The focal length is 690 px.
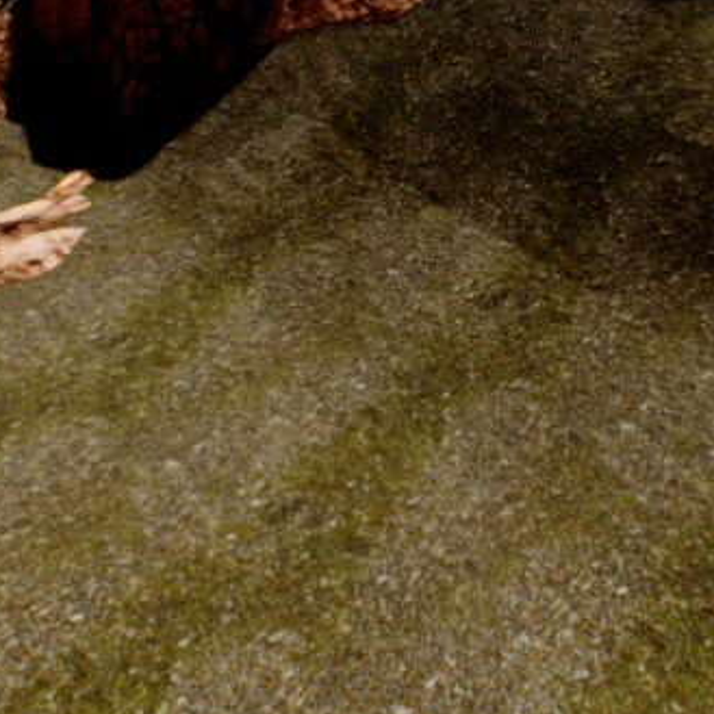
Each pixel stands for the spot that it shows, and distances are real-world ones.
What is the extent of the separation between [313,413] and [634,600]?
11.3 ft

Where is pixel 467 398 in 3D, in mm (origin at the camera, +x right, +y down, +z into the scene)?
(1134, 393, 6909)

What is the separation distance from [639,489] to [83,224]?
7.76m

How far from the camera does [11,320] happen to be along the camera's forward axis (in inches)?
350

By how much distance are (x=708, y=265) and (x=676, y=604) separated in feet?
11.2

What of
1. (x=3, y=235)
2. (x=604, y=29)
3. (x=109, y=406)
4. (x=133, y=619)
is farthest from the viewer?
(x=3, y=235)

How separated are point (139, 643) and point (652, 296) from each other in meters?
5.56

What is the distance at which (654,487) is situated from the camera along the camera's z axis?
5948 millimetres

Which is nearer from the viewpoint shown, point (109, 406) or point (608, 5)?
point (109, 406)

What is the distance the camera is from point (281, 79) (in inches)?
394

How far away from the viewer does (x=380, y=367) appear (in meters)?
7.39

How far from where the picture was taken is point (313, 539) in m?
6.37

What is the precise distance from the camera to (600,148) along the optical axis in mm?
7677

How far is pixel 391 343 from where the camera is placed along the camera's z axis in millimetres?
7523

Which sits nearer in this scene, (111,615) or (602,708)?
(602,708)

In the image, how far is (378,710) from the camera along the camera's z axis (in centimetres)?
540

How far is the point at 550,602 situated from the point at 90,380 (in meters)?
5.25

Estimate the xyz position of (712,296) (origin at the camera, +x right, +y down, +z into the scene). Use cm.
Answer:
(369, -61, 666)

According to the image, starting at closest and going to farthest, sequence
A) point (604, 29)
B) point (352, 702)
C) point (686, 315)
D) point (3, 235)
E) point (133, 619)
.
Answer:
point (352, 702) → point (133, 619) → point (686, 315) → point (604, 29) → point (3, 235)

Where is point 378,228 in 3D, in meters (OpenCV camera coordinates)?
(0.30, -1.58, 8.43)

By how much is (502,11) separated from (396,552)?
7.18 meters

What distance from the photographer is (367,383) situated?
24.0 ft

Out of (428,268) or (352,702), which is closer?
(352,702)
